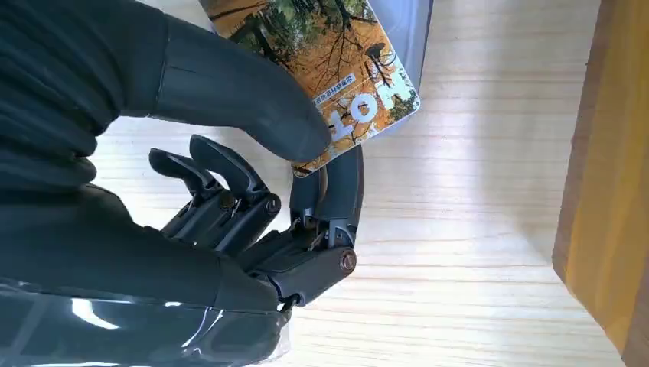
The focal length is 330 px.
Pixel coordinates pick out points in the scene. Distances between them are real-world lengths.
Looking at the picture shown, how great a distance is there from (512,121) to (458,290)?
79mm

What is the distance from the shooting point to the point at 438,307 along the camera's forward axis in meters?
0.158

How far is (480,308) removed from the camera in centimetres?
15.3

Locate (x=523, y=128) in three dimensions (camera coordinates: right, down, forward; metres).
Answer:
(0.074, -0.022, 0.123)

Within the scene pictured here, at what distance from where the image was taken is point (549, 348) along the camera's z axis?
0.150 m

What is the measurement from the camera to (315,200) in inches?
5.06

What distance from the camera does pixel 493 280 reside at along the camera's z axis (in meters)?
0.147

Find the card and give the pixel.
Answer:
(329, 69)

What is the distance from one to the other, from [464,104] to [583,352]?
0.410 ft

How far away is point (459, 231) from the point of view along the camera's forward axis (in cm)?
14.3

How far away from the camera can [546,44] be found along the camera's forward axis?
0.369 ft

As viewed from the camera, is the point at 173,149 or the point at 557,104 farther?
the point at 173,149

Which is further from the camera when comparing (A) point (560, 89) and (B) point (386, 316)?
(B) point (386, 316)

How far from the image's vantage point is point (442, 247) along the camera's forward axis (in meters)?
0.147

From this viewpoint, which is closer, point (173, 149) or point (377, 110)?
point (377, 110)

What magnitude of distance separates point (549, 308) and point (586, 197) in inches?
2.44

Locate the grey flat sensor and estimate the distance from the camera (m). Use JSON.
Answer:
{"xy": [417, 30], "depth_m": 0.110}

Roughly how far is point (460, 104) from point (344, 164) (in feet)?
0.164

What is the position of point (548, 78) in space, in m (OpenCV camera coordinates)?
(0.079, -0.038, 0.116)
